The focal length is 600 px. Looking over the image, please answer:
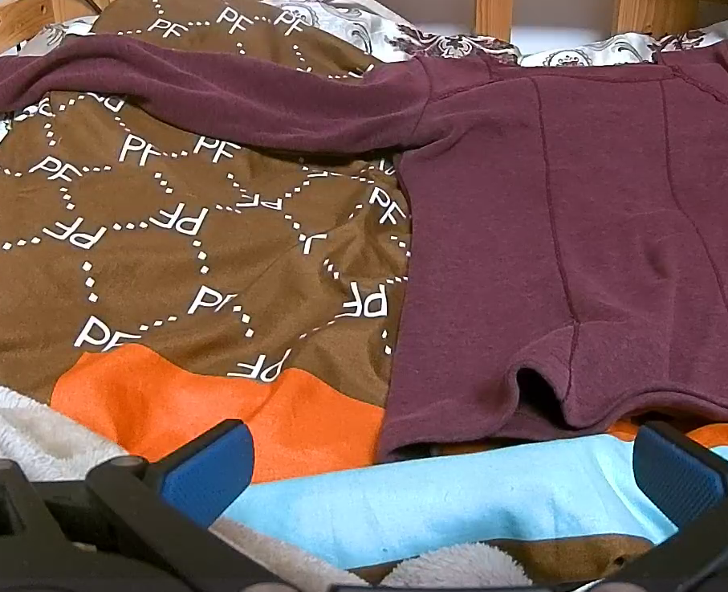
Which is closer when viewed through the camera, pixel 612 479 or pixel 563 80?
pixel 612 479

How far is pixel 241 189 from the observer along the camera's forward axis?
1.458ft

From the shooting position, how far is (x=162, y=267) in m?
0.346

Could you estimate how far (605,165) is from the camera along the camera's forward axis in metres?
0.474

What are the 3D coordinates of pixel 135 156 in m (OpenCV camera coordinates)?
(-0.167, -0.098, 0.399)

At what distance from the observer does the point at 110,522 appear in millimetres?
83

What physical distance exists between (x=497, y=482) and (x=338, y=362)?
0.398 ft

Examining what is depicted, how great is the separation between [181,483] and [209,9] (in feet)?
1.757

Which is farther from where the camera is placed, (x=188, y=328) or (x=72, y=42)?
(x=72, y=42)

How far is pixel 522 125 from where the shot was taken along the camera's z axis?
19.75 inches

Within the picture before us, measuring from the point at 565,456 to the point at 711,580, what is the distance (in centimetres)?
18.7

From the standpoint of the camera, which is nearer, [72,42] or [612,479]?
[612,479]

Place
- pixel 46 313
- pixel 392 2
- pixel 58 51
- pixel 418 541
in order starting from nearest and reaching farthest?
pixel 418 541
pixel 46 313
pixel 58 51
pixel 392 2

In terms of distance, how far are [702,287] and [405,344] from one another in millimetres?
208

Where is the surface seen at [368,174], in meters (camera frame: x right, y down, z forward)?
(0.002, -0.100, 0.486)

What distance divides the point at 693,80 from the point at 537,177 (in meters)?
0.232

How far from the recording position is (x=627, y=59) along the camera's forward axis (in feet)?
2.017

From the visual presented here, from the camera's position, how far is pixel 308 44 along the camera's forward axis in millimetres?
581

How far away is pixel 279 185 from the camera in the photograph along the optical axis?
17.92 inches

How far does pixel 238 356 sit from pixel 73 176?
176mm

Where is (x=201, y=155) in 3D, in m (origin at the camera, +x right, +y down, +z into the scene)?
(-0.129, -0.107, 0.442)

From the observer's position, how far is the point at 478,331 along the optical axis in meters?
0.345

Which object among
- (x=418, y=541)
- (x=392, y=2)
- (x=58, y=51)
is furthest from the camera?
(x=392, y=2)
